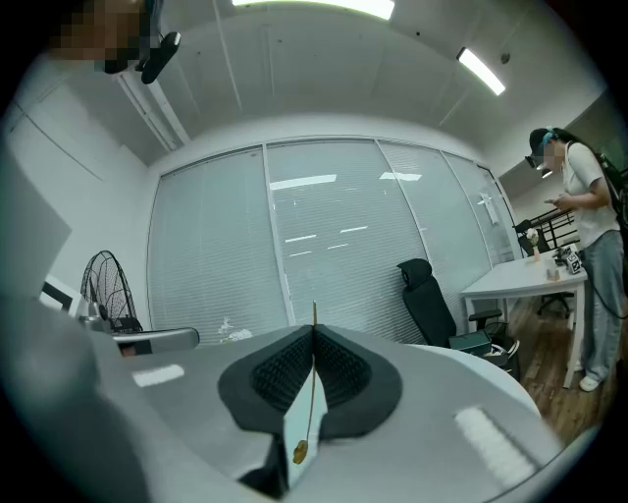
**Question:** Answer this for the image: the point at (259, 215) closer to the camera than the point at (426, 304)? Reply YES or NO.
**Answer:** NO

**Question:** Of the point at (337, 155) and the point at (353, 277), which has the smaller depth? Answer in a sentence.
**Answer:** Of the point at (353, 277) and the point at (337, 155), the one nearer the lens is the point at (353, 277).

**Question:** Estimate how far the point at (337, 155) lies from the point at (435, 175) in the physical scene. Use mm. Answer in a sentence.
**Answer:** The direct distance between the point at (435, 175) and the point at (337, 155) works out to 1110 millimeters.

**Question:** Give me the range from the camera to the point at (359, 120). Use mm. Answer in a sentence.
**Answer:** Seen from the camera, the point at (359, 120) lies at a depth of 1324 millimeters.

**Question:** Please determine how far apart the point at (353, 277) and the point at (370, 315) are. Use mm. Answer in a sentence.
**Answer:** The segment joining the point at (353, 277) and the point at (370, 315) has a length of 266 millimeters.

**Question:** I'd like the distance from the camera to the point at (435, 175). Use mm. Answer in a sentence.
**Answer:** The distance between the lens and the point at (435, 175) is 1230 millimeters.

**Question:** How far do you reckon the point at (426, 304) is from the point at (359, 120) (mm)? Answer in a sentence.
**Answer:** Between the point at (426, 304) and the point at (359, 120), the distance is 1908 millimeters.

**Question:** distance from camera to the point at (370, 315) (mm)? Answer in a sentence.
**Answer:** In camera coordinates, the point at (370, 315) has a depth of 856 millimeters.

